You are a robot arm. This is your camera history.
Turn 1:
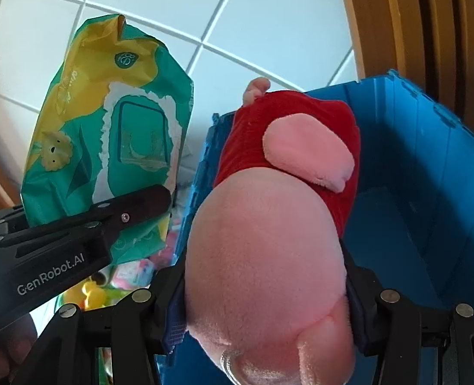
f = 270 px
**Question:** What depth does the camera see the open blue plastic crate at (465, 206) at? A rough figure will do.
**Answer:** Looks like 278 millimetres.

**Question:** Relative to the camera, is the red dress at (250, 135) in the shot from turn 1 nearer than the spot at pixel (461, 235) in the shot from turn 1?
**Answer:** yes

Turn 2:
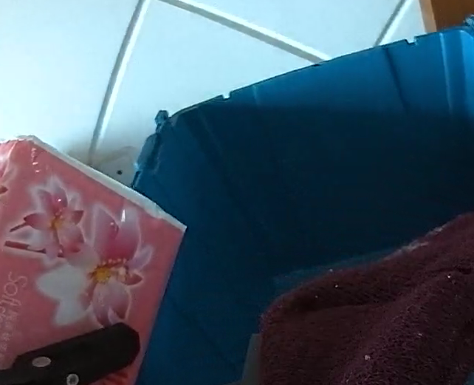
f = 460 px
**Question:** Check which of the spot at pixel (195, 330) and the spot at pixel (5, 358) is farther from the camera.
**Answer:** Looks like the spot at pixel (195, 330).

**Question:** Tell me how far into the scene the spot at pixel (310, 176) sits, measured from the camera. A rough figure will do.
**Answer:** 599 millimetres or so.

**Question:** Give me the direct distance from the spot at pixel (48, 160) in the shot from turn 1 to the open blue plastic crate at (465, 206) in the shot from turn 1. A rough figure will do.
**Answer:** It comes to 455 millimetres.

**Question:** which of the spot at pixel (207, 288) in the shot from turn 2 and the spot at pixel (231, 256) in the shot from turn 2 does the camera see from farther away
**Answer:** My answer is the spot at pixel (231, 256) in the shot from turn 2.

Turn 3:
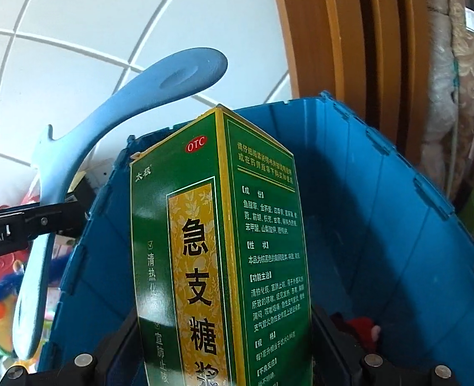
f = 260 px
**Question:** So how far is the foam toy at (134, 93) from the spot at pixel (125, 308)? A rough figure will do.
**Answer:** Looks like 255 millimetres.

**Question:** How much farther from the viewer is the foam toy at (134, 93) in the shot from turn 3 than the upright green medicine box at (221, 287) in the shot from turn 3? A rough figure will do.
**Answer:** My estimate is 96 millimetres.

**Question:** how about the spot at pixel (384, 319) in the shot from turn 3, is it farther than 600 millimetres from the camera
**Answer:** no

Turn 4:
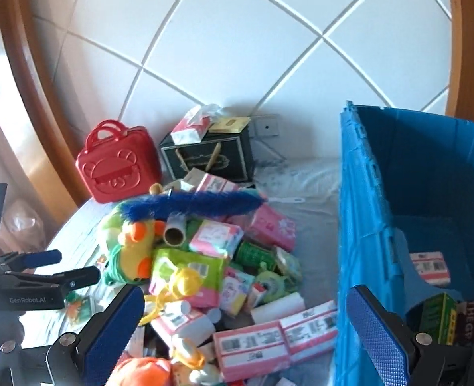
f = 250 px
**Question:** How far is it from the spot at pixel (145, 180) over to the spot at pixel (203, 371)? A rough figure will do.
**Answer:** They're about 686 millimetres apart.

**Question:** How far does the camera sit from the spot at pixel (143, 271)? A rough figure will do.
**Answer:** Approximately 492 millimetres.

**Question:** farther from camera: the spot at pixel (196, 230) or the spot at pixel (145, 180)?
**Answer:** The farther one is the spot at pixel (145, 180).

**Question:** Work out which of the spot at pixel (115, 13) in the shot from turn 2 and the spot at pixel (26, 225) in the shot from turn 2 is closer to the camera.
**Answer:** The spot at pixel (26, 225) in the shot from turn 2 is nearer.

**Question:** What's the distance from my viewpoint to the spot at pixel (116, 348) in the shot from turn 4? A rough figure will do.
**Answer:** 76 millimetres or so.

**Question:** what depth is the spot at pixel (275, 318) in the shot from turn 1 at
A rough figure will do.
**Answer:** It's 78 millimetres away.

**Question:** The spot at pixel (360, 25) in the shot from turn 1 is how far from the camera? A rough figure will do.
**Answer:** Depth: 566 millimetres.

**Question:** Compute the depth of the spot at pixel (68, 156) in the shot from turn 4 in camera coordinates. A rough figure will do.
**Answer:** It's about 914 millimetres away.

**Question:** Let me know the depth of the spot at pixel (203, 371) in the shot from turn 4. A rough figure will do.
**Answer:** Depth: 305 millimetres.

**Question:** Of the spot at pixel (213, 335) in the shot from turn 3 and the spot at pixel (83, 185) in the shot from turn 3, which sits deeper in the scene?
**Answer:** The spot at pixel (83, 185) in the shot from turn 3 lies farther out.

